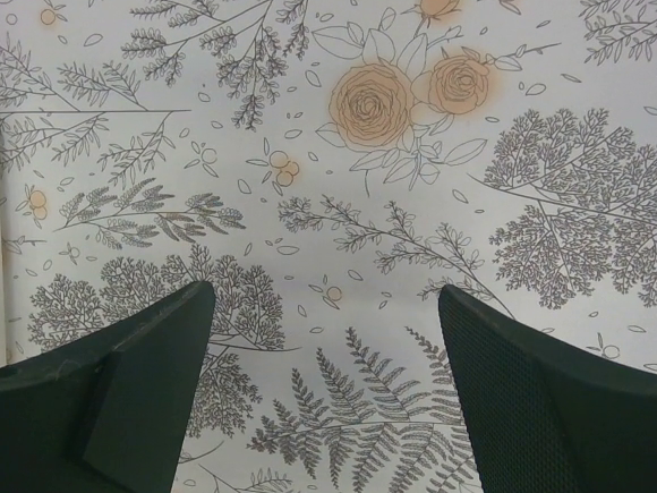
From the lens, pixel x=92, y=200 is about 240 mm away.
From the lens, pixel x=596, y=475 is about 65 mm away.
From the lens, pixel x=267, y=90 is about 216 mm away.
